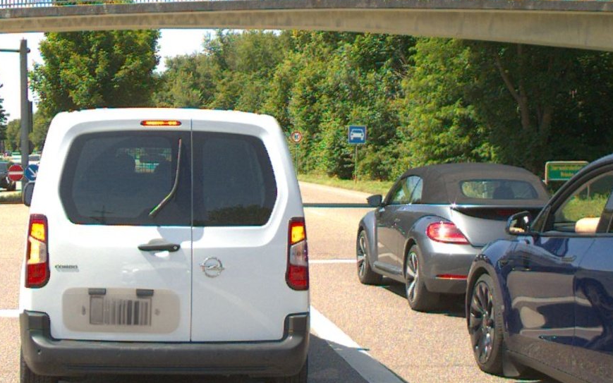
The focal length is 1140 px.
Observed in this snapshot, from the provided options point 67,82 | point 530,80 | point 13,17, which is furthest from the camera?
point 67,82

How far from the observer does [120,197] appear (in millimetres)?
8053

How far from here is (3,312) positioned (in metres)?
11.1

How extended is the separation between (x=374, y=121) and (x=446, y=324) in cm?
4733

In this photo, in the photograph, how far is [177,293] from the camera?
659 centimetres

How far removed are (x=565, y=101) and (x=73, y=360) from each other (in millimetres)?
46553

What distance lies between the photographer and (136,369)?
6.48m

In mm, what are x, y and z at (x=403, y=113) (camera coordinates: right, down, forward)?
(4677, -3615, 56512)

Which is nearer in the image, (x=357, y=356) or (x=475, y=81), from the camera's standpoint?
(x=357, y=356)

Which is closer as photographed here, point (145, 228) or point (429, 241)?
point (145, 228)

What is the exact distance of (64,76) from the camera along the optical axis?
155 feet

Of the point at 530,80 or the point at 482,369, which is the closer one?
the point at 482,369

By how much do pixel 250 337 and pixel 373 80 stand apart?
52536 millimetres

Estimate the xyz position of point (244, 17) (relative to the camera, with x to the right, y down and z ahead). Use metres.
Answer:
(-2.01, -5.39, 37.03)

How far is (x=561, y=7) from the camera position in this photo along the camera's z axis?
34713 mm

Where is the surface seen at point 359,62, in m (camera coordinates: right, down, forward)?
(2.72, -6.46, 60.24)

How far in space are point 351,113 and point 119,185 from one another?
168ft

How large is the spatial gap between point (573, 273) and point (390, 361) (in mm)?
2162

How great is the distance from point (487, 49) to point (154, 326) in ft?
120

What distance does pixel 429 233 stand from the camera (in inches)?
466

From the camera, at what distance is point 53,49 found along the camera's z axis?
48.3 metres

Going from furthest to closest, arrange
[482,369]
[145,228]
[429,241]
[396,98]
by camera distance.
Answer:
[396,98]
[429,241]
[482,369]
[145,228]

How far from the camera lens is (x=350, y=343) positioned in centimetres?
978
